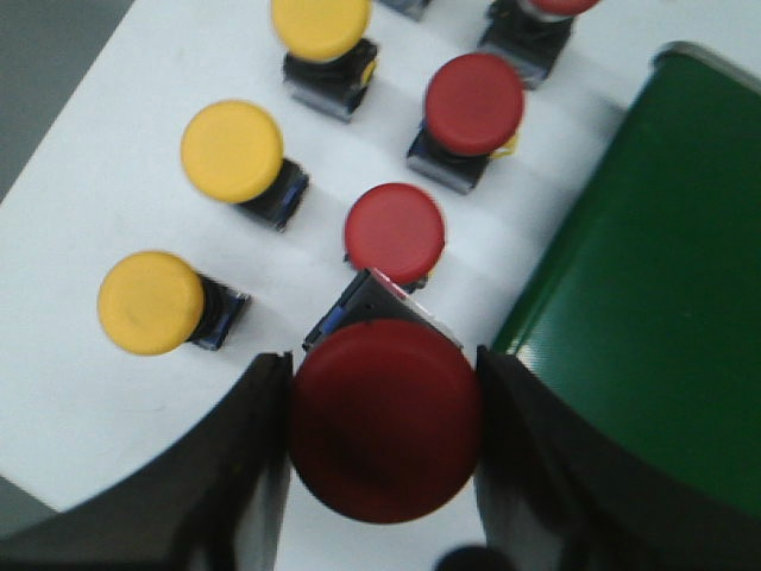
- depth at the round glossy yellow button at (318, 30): 22.0 cm.
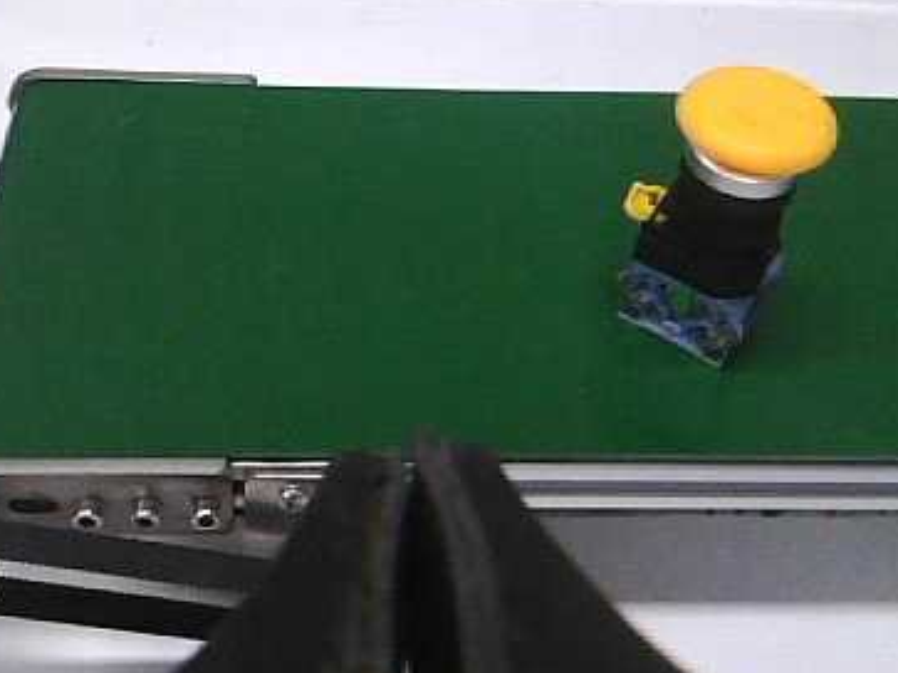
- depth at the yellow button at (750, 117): 28.8 cm.
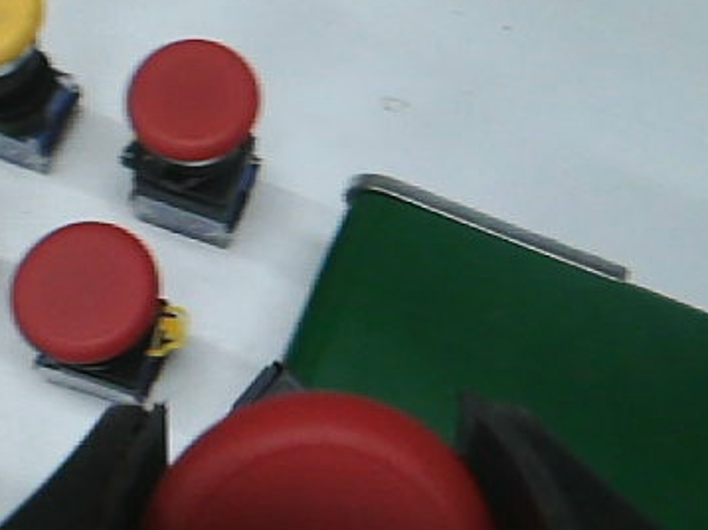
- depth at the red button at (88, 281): 24.9 cm.
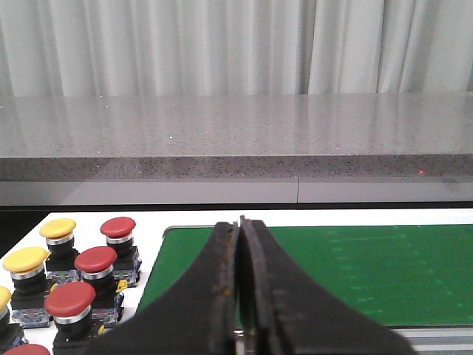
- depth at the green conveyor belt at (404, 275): 32.5 cm.
